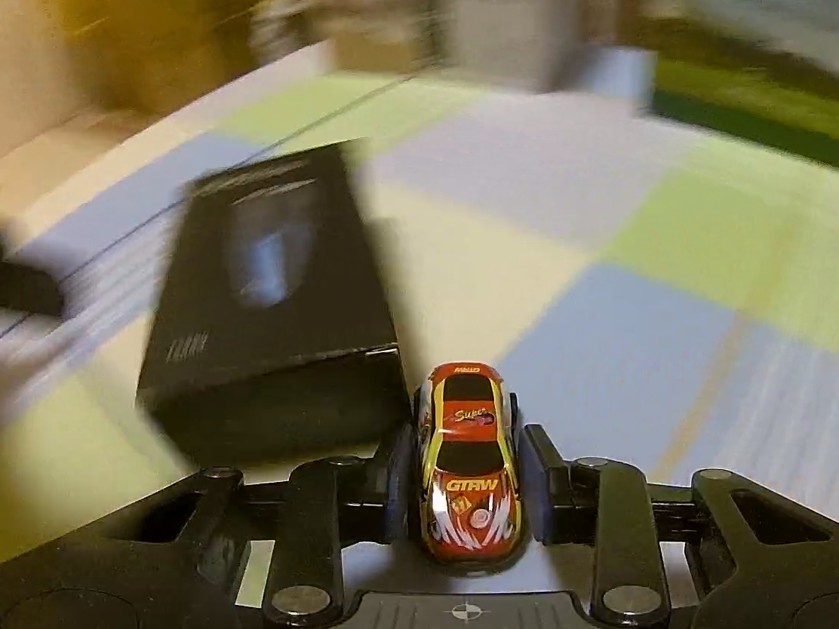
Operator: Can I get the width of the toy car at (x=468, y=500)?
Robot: Roughly 0.9 inches.
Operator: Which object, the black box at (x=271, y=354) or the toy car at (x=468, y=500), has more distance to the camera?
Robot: The black box.
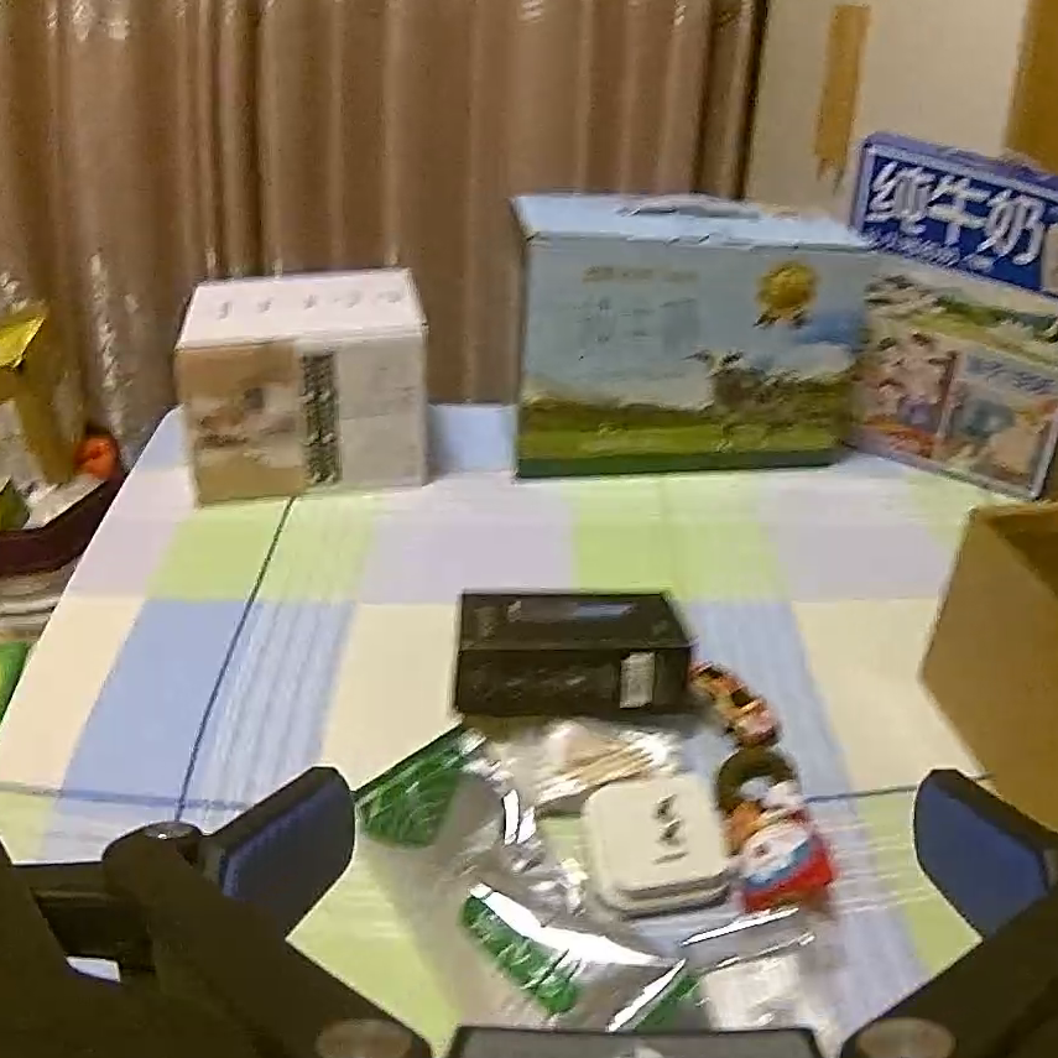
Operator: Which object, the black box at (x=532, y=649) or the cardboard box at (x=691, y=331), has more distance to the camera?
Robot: The cardboard box.
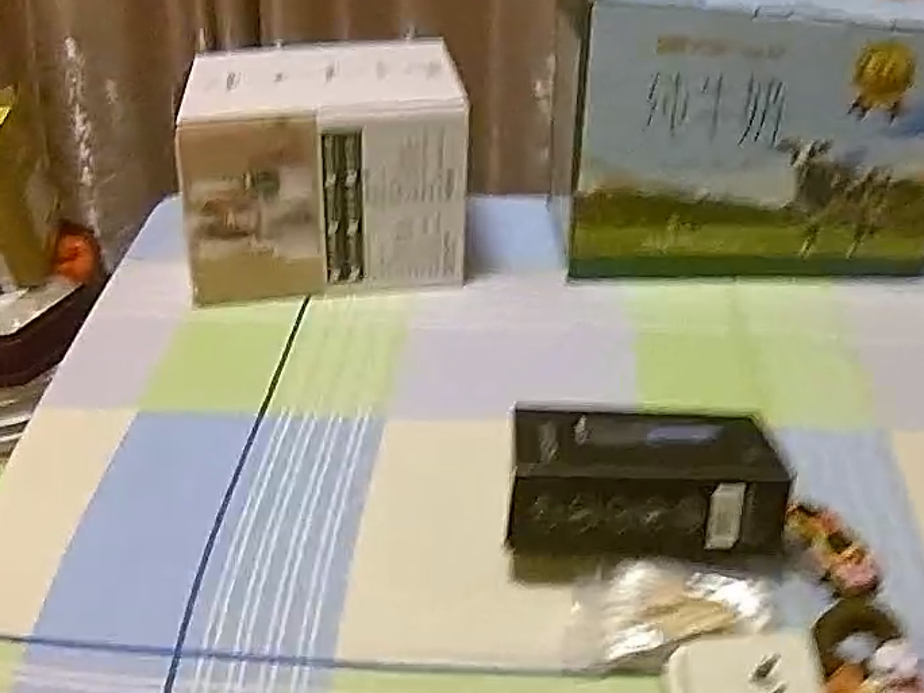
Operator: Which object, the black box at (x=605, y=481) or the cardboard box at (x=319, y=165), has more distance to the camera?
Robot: The cardboard box.
